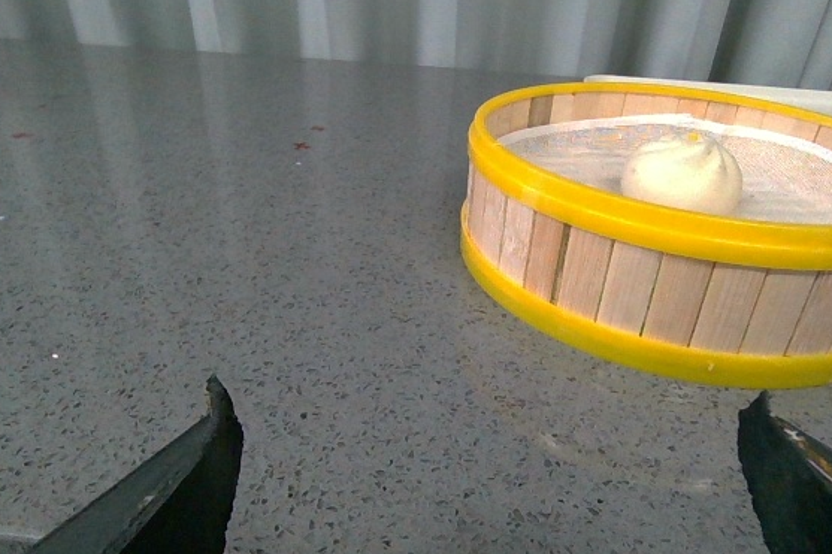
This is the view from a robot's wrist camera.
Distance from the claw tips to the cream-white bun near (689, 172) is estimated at 8.9 in.
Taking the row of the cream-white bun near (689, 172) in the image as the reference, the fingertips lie below it.
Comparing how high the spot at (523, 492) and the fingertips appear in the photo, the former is lower.
